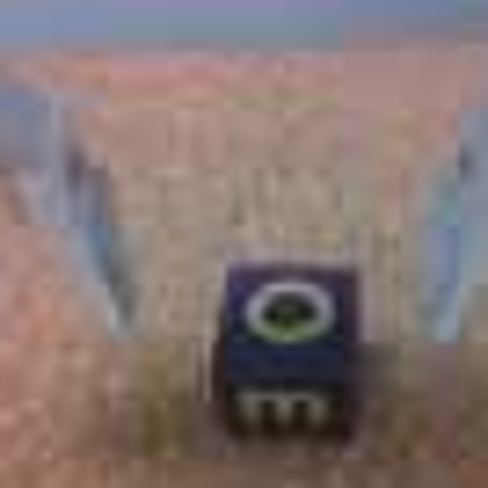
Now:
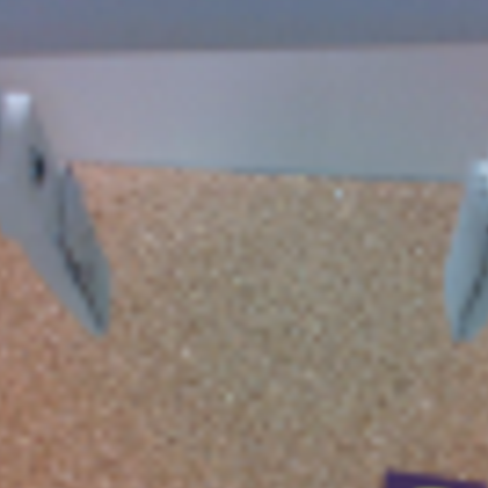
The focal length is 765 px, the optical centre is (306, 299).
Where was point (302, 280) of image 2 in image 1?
[170, 62]
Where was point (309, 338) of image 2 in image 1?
[175, 129]
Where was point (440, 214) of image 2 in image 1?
out of view
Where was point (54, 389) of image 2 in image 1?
out of view
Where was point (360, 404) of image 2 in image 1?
[233, 199]
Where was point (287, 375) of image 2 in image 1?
[145, 173]
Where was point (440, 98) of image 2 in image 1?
out of view
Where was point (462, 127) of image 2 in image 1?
out of view
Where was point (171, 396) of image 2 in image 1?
out of view
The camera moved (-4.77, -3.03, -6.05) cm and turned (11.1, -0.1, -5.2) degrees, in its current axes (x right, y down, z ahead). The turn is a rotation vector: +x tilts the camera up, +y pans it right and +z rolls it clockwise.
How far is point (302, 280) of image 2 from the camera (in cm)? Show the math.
Same point in image 1: (170, 62)
Lens distortion: small
Without the rotation = (170, 62) rotated by (-11.1, 0.1, 5.2) degrees = (191, 206)
Shift in x = 191 - 302 = -111 px
Pixels from centre = 191 - 306 = -115 px
Depth = (focal length * move right - pixels from centre * move ahead) / shift = (765 * (-4.77) - (-115) * (-6.05)) / (-111) = (-3649.05 - 695.75) / (-111) = -4344.8 / (-111) = 39.1 cm
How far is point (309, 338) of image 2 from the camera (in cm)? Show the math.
Same point in image 1: (175, 129)
Lens distortion: small
Without the rotation = (175, 129) rotated by (-11.1, 0.1, 5.2) degrees = (189, 269)
Shift in x = 189 - 309 = -120 px
Pixels from centre = 189 - 306 = -117 px
Depth = (focal length * move right - pixels from centre * move ahead) / shift = (765 * (-4.77) - (-117) * (-6.05)) / (-120) = (-3649.05 - 707.85) / (-120) = -4356.9 / (-120) = 36.3 cm
